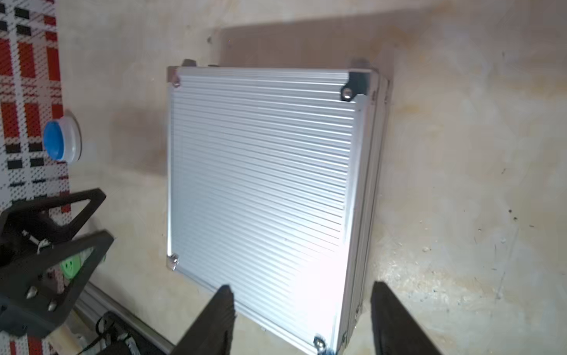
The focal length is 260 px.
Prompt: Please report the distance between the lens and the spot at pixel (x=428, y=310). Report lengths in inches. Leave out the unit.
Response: 9

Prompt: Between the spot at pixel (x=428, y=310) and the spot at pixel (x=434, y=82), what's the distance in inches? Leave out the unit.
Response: 7

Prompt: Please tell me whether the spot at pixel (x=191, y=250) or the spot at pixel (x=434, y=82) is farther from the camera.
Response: spot at pixel (x=191, y=250)

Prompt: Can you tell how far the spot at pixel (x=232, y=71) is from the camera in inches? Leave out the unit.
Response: 8

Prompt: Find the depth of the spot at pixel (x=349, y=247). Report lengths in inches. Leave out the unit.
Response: 7

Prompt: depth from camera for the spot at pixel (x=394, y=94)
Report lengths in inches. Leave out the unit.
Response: 8

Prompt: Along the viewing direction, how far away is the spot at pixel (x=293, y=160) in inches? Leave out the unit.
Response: 8

